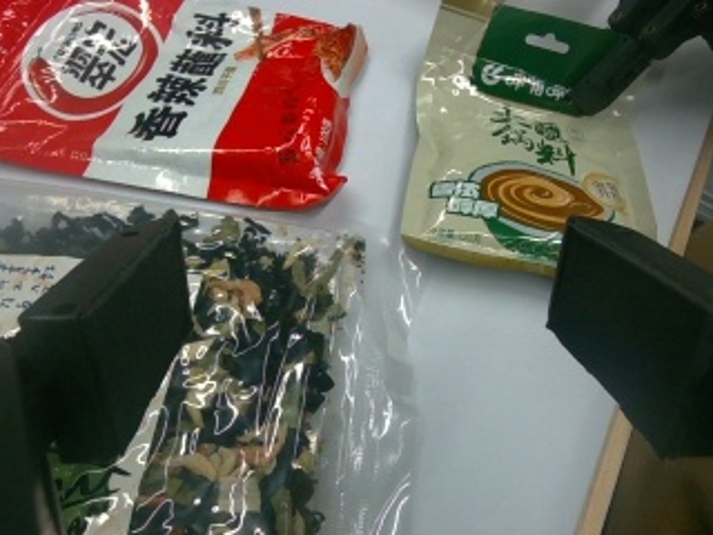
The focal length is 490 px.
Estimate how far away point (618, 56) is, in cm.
26.7
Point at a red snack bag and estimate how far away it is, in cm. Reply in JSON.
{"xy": [168, 94], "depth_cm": 24.9}
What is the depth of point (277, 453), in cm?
15.1
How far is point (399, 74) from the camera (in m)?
0.29
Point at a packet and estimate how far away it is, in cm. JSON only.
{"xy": [522, 166], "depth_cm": 24.4}
